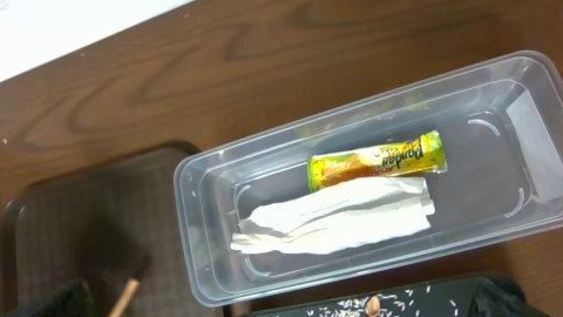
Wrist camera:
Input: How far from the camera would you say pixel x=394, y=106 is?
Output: Maybe 356 millimeters.
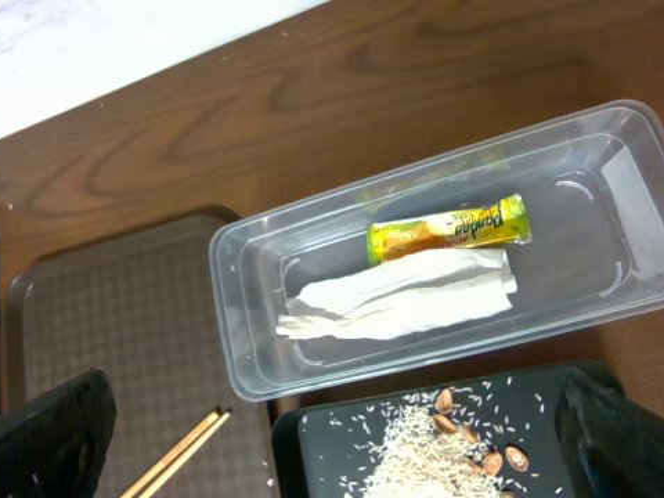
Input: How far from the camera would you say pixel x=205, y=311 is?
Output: Maybe 446 millimeters.
